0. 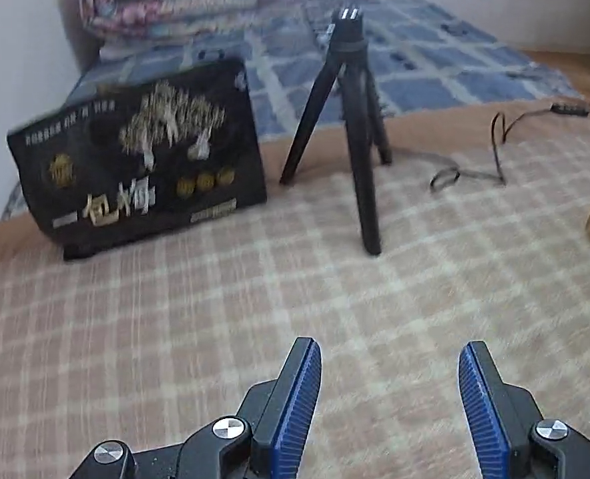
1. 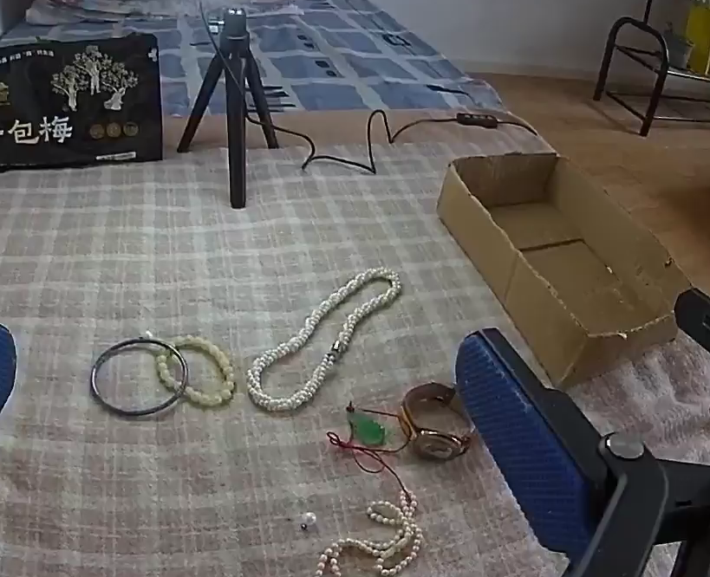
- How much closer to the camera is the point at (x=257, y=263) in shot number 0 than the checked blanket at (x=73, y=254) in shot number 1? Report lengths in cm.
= 8.0
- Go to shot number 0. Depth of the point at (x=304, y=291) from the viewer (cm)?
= 33.1
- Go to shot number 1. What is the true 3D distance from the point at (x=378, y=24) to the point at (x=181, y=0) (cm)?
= 50.9
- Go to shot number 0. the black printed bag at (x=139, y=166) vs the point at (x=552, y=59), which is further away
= point at (x=552, y=59)
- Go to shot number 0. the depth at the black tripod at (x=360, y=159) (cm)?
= 33.5
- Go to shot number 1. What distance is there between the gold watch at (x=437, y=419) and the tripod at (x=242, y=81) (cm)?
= 37.9
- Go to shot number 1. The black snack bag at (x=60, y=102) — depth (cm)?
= 49.7
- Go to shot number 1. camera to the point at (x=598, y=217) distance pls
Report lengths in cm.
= 55.5
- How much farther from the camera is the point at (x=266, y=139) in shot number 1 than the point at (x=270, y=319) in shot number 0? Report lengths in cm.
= 32.1
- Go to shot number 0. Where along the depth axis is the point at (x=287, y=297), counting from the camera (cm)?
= 32.8
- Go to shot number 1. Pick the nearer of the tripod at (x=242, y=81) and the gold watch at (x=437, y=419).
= gold watch
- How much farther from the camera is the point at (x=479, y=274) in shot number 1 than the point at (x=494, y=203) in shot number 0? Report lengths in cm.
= 13.5
